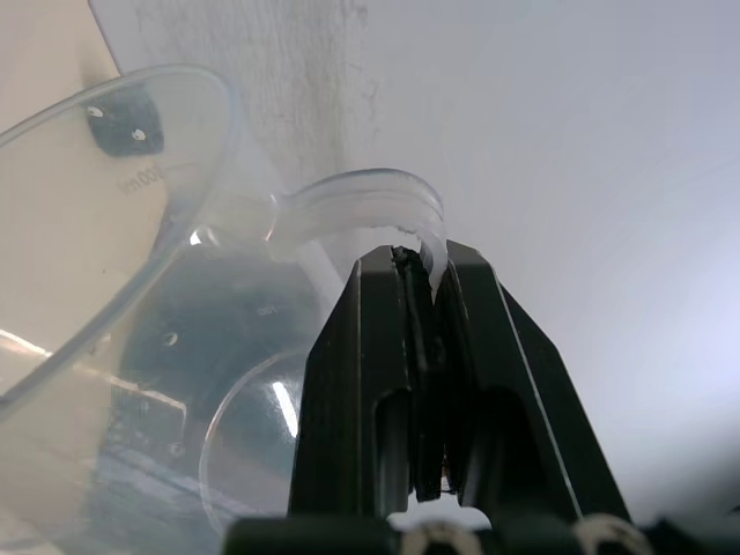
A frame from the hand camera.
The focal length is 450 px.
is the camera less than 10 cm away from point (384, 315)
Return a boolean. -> True
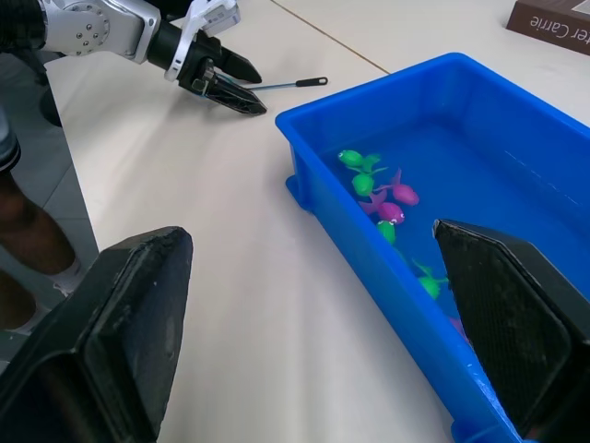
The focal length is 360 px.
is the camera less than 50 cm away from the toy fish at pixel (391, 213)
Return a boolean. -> True
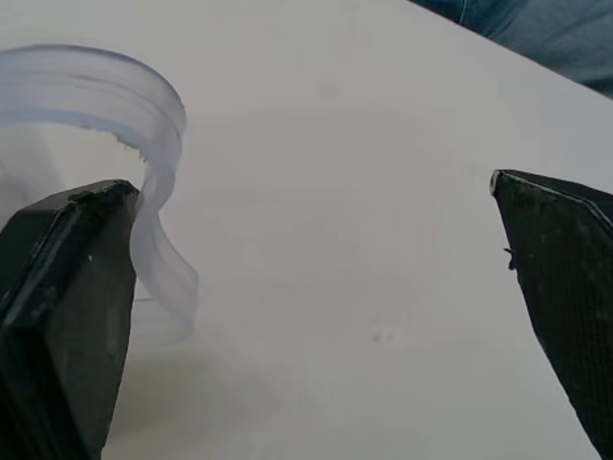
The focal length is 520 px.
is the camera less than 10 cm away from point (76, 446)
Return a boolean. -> True
